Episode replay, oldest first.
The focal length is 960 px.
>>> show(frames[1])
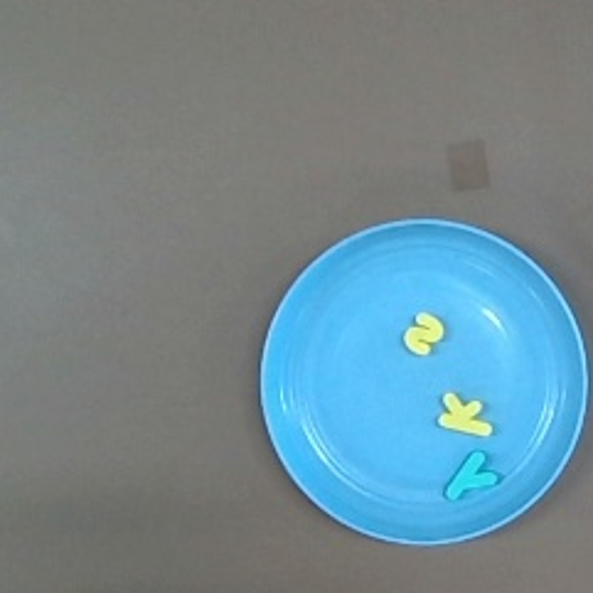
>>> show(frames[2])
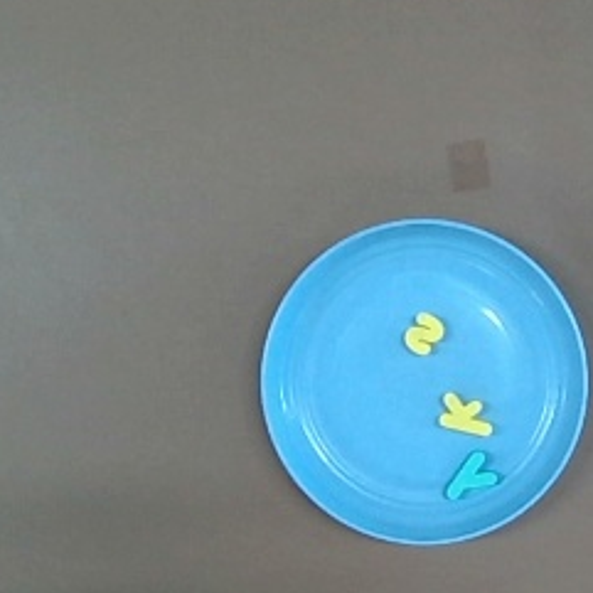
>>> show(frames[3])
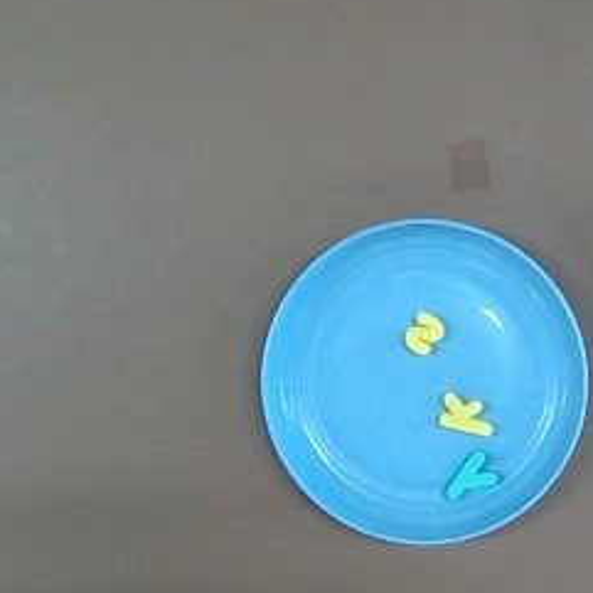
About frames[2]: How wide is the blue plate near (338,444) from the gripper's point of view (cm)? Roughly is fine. 20 cm.
